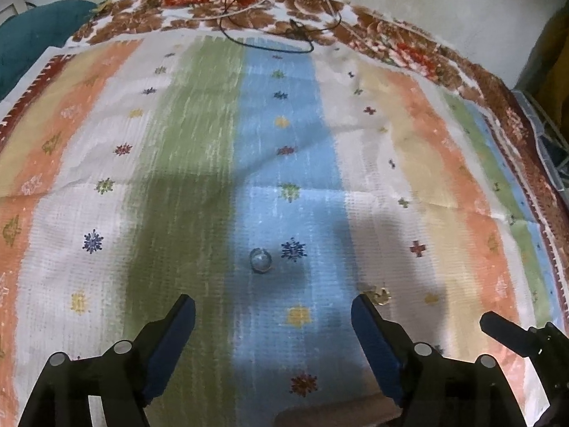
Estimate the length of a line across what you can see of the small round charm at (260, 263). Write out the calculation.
Physical span ~ 2.2 cm
Endpoints: (260, 248), (260, 273)
Span in pixels = 273 - 248 = 25 px
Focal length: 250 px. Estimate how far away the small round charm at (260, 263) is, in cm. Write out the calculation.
Depth = focal length * physical span / span in pixels = 250 * 2.2 / 25 = 22.0 cm
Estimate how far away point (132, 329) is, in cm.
16.5
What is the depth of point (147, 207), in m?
0.21
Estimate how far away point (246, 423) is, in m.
0.15
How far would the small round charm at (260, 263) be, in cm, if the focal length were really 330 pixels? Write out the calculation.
Depth = focal length * physical span / span in pixels = 330 * 2.2 / 25 = 29.0 cm
